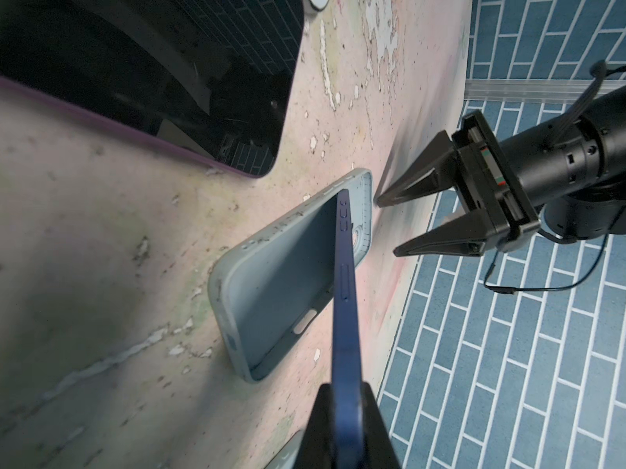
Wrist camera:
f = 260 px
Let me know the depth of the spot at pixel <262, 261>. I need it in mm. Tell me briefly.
I'd say 131 millimeters.

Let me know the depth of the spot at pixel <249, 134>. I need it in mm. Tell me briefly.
I'd say 100 millimeters.

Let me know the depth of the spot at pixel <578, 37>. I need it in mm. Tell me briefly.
I'd say 468 millimeters.

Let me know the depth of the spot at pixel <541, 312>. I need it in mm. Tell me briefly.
I'd say 464 millimeters.

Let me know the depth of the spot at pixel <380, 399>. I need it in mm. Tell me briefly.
I'd say 547 millimeters.

